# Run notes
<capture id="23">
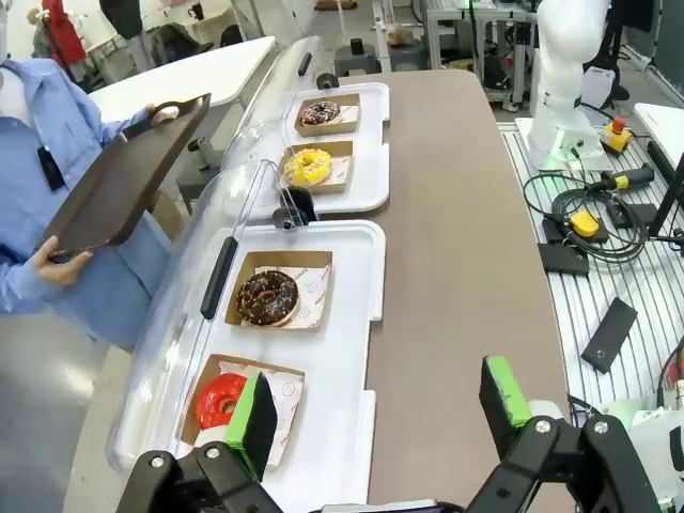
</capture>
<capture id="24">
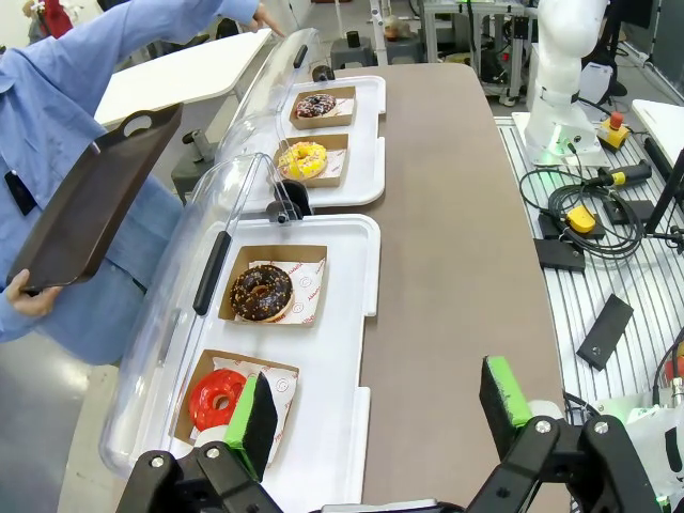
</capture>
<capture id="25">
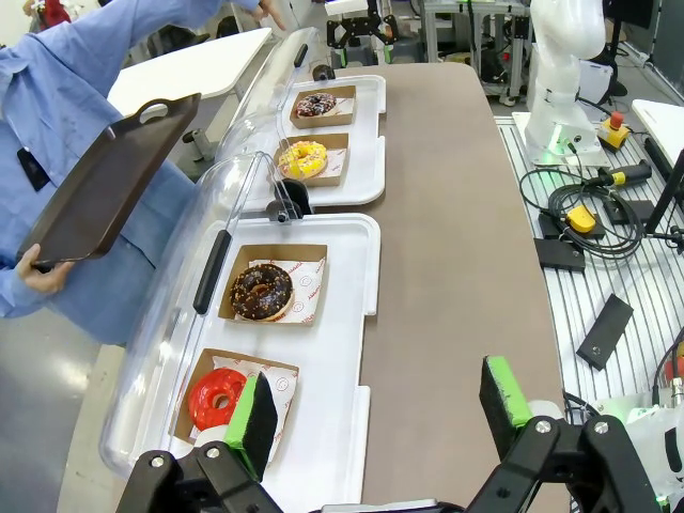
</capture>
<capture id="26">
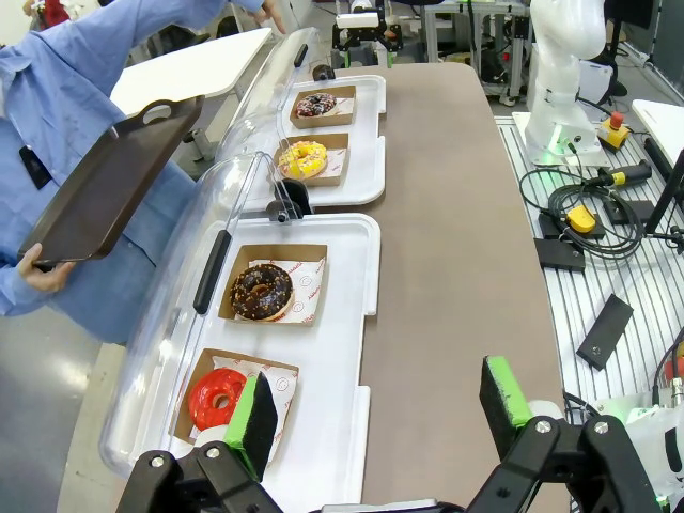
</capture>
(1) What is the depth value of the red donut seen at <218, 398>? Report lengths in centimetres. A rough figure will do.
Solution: 45 centimetres
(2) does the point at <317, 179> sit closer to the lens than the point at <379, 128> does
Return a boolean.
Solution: true
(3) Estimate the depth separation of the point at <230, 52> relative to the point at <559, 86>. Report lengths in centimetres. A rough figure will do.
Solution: 58 centimetres
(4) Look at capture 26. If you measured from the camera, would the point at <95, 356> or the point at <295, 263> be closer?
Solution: the point at <295, 263>
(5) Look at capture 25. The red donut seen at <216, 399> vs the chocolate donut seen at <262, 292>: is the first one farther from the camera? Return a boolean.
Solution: false
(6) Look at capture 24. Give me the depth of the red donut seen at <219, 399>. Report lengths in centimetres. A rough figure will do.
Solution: 45 centimetres
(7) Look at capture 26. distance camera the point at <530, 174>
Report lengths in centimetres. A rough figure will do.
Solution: 84 centimetres
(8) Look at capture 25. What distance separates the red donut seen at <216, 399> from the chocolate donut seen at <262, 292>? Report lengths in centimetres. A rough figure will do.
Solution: 17 centimetres
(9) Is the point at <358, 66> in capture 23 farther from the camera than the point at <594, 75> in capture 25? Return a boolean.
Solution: true
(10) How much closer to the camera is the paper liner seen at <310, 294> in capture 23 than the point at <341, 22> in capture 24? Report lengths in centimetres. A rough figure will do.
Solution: 247 centimetres
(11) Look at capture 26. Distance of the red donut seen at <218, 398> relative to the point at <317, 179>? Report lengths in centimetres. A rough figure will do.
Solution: 40 centimetres
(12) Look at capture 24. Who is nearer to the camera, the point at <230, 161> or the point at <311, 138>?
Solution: the point at <230, 161>
